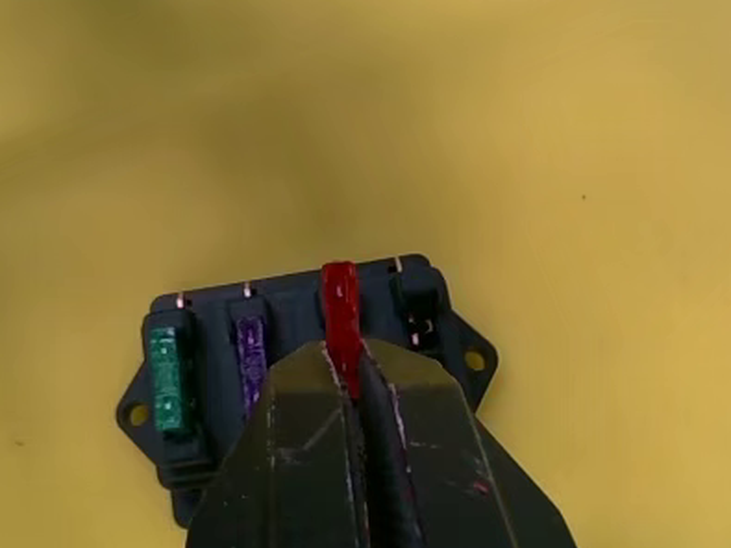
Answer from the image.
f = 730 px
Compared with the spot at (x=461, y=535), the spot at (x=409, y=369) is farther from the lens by 2 cm.
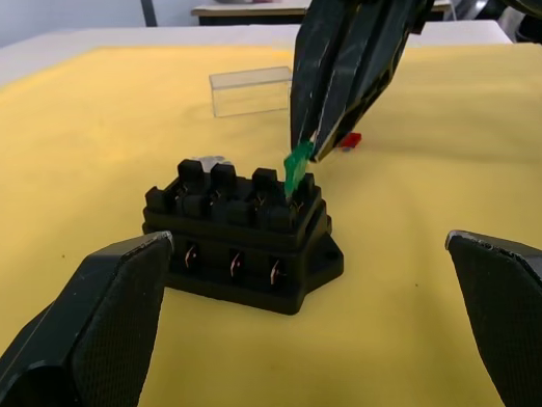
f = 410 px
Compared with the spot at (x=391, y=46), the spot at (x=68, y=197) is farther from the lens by 9 cm.
